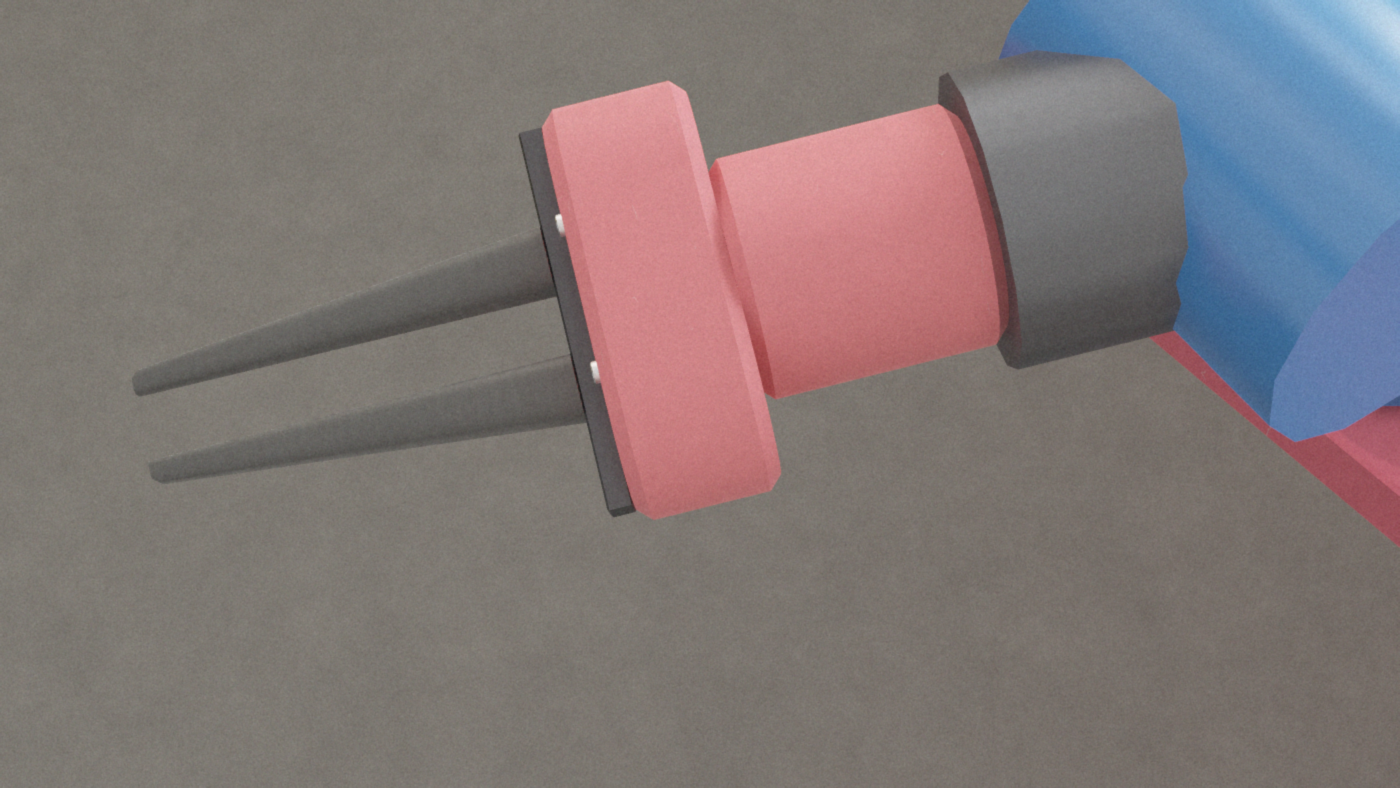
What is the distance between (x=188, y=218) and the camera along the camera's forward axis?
1973mm

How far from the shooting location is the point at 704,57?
209.9cm

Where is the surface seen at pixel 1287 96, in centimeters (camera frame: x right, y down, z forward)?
(12.2, -6.2, 45.3)

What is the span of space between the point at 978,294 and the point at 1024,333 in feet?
0.04

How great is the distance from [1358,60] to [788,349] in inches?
5.25

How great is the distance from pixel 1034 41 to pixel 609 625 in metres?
1.28

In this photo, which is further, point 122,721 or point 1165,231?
point 122,721

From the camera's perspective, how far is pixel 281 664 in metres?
1.71

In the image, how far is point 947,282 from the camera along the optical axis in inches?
18.62

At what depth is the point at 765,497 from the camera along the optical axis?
5.909 ft

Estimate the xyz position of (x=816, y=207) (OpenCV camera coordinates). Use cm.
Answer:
(2.5, -4.0, 47.2)

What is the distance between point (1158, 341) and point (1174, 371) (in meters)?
1.01

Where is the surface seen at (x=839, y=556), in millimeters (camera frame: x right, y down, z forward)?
(113, 131, 1768)

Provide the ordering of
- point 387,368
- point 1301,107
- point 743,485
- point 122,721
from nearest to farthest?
point 1301,107 → point 743,485 → point 122,721 → point 387,368

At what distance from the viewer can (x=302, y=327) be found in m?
0.49

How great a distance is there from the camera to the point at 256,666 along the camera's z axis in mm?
1704

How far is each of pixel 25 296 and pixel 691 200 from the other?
1.56 m

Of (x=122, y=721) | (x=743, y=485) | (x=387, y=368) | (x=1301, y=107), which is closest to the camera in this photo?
(x=1301, y=107)

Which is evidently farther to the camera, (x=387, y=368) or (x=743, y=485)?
(x=387, y=368)

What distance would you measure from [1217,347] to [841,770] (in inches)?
47.90

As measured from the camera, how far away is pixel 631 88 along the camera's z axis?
2.07 metres

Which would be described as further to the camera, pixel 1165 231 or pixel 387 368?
pixel 387 368

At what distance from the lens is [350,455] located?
0.49 m
